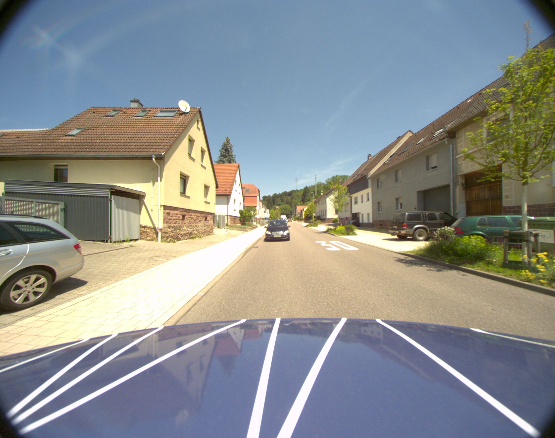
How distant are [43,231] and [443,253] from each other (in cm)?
1012

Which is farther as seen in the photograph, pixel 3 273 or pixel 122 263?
pixel 122 263

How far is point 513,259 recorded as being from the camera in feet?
17.9

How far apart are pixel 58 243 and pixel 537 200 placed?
16.9 metres

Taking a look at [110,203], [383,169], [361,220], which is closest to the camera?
[110,203]

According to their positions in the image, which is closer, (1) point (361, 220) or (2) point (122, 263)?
(2) point (122, 263)

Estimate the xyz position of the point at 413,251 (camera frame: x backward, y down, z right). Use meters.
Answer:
(-9.16, 1.41, 6.34)

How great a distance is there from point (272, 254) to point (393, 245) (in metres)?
7.04

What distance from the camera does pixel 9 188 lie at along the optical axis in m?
10.3

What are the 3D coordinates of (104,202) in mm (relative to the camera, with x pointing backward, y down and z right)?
(-8254, -773, -7374)

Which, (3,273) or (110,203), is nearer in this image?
(3,273)

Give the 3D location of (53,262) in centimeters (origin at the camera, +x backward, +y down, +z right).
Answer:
(-334, 71, -386)

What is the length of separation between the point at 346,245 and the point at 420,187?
9762 mm

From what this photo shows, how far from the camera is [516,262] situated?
17.5 feet

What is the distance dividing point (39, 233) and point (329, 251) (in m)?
9.31

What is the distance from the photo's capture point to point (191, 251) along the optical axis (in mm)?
8925

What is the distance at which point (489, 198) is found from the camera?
11524mm

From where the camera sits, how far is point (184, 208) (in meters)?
12.4

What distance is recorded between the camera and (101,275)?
5.03 m

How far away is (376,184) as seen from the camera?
78.1ft

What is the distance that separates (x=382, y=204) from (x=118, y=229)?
23.6 metres

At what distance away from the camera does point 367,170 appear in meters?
27.0

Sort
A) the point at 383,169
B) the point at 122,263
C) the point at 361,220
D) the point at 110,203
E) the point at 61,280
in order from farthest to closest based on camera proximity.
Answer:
the point at 361,220 → the point at 383,169 → the point at 110,203 → the point at 122,263 → the point at 61,280
